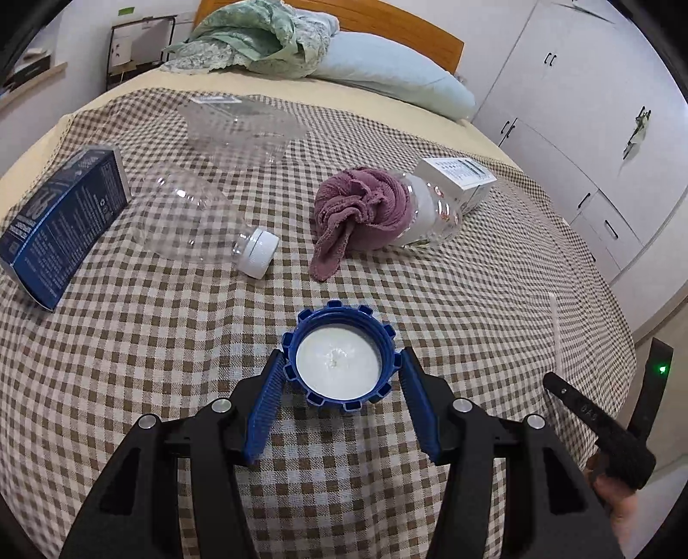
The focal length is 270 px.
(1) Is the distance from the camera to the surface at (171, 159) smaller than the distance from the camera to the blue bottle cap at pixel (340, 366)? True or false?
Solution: false
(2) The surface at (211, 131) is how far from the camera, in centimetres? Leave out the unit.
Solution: 20.2
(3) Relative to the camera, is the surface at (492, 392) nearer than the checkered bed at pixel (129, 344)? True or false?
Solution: false
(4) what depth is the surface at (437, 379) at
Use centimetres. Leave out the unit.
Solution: 9.5
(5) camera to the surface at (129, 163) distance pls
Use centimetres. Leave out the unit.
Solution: 20.2
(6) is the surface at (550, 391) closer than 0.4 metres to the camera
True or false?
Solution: true
